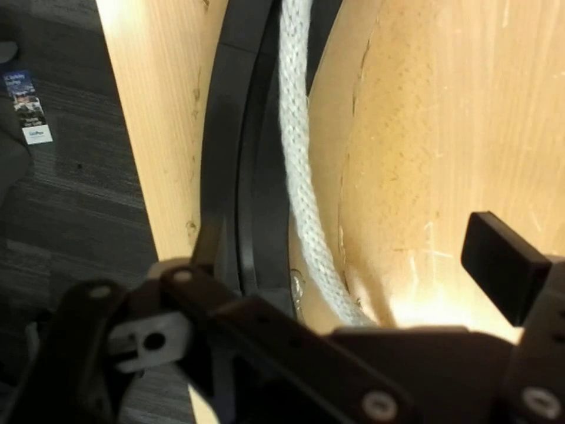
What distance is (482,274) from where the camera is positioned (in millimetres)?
153

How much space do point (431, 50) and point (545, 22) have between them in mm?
79

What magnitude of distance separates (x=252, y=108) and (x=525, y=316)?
0.20 m

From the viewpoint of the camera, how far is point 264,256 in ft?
1.01

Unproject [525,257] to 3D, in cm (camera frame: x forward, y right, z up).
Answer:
(12.8, 7.1, -1.3)

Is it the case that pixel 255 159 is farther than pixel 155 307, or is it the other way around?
pixel 255 159

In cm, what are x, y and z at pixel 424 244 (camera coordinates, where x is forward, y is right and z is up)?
(37.8, 12.4, -2.8)

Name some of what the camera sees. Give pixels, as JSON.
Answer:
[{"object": "white rope", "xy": [298, 149]}]

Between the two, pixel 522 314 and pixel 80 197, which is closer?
pixel 522 314

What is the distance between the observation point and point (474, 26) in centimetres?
32.4

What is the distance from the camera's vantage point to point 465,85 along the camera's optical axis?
33.7 centimetres

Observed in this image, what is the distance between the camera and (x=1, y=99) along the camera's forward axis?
1.24 m

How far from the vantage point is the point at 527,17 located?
0.32m

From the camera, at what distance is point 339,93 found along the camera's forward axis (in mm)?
307

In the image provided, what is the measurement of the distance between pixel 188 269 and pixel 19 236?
1.54 meters

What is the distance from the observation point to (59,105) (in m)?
1.25

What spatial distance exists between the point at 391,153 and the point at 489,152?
0.252 feet

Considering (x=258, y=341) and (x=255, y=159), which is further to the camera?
(x=255, y=159)
